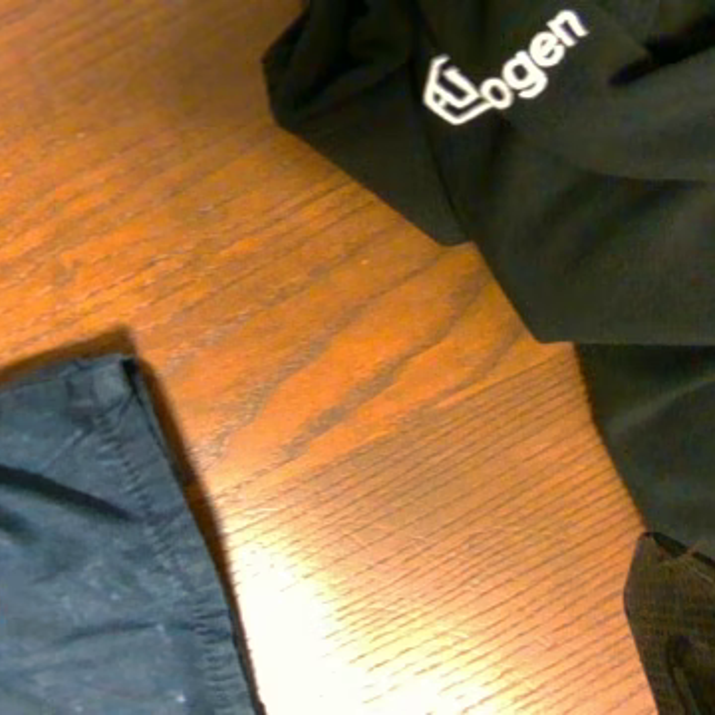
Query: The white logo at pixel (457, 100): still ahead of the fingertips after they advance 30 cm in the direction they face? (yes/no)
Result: no
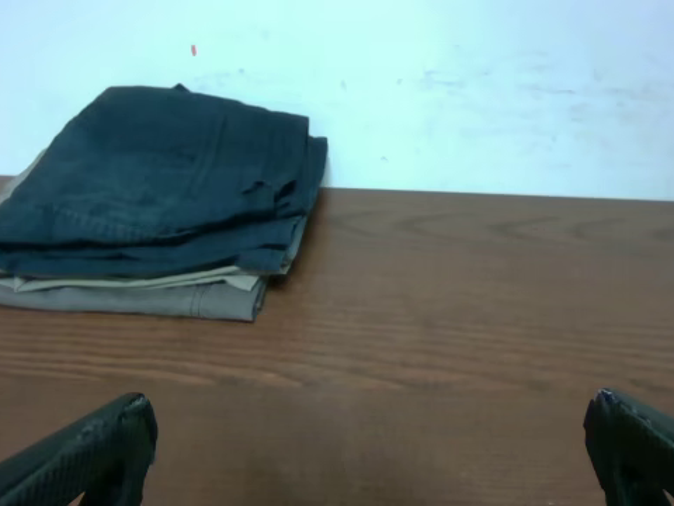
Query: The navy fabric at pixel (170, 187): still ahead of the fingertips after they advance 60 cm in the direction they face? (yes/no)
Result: no
